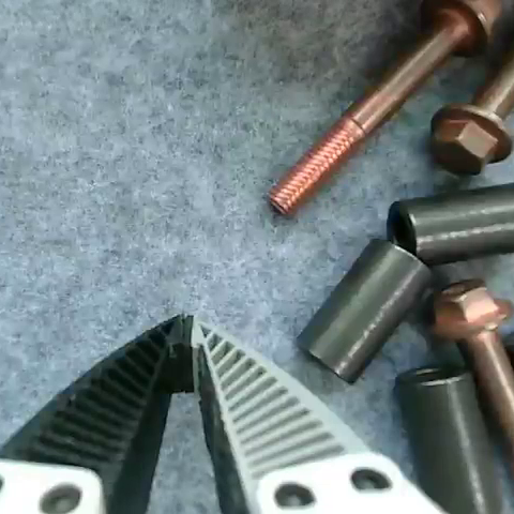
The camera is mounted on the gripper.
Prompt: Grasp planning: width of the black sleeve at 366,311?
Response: 0.6 in

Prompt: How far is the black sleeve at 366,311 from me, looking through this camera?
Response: 4.4 in

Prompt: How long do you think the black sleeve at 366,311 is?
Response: 1.3 in

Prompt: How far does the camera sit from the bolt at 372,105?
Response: 4.5 in

